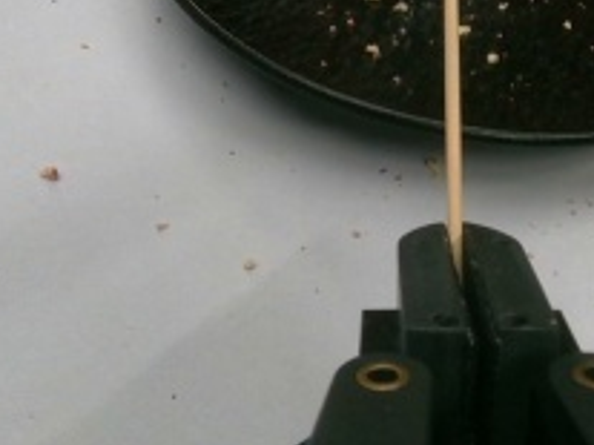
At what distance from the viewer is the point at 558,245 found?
15.3cm

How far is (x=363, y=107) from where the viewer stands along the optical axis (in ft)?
0.48

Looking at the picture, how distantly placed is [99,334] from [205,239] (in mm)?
32

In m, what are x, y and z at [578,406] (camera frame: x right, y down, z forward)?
(0.029, 0.019, 0.061)

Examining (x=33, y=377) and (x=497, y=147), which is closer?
(x=33, y=377)

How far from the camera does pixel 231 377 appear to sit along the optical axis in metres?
0.13

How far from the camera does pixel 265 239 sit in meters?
0.15

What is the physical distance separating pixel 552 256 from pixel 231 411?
0.283 feet

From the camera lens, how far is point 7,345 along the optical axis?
139 mm

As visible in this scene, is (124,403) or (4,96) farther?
(4,96)

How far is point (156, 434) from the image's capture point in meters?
0.13

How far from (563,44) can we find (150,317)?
14.1 cm

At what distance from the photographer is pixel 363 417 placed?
0.208 ft

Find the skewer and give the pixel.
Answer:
[449,70]

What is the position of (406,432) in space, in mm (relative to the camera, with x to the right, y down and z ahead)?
(11, 21, 60)

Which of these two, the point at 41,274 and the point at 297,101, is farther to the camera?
the point at 297,101

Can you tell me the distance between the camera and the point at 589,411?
0.196ft

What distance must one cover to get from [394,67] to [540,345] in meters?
0.11

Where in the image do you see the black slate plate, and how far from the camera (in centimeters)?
(583, 55), 17.7 centimeters
